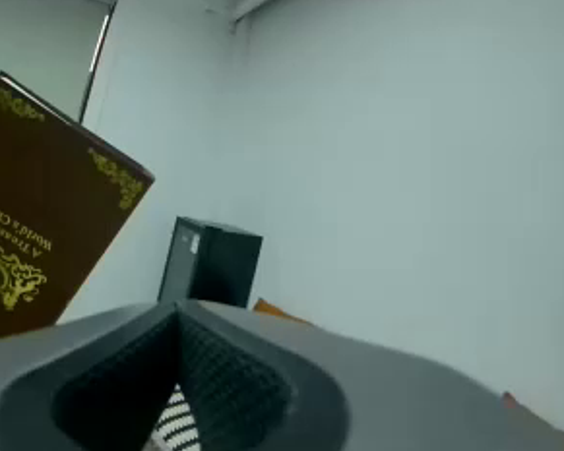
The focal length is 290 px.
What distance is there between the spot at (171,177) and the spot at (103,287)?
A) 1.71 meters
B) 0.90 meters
B

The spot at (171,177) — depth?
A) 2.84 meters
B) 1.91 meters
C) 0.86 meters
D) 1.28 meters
B

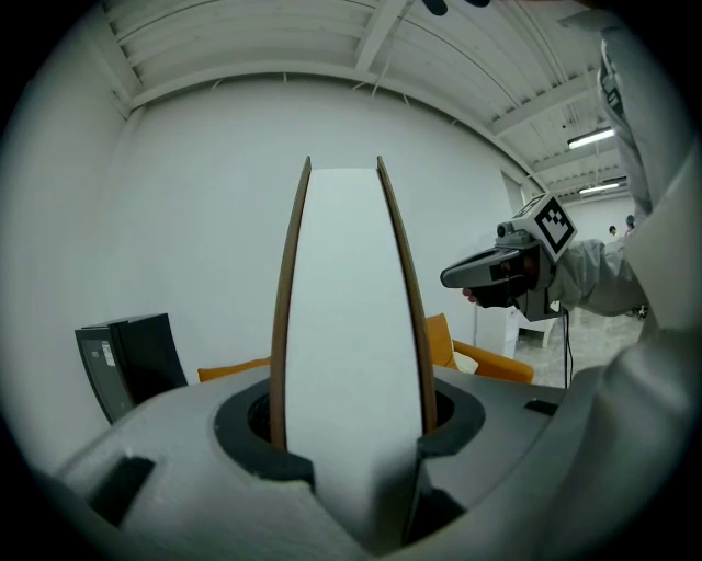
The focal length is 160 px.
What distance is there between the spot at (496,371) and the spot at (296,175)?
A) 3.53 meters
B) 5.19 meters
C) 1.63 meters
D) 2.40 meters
C

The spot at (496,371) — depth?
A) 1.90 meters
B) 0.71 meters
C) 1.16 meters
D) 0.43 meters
B

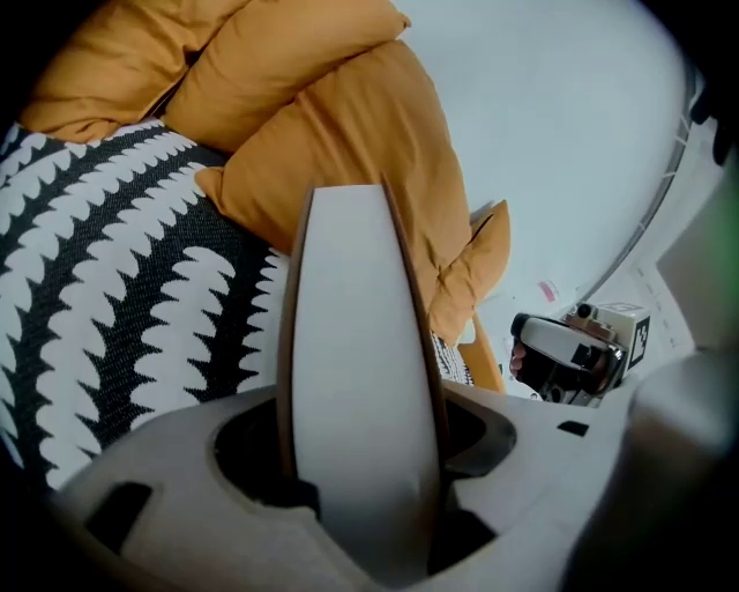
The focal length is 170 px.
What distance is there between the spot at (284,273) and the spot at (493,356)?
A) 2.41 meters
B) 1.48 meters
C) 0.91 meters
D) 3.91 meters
C

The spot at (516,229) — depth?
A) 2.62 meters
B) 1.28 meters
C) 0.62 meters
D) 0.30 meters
C

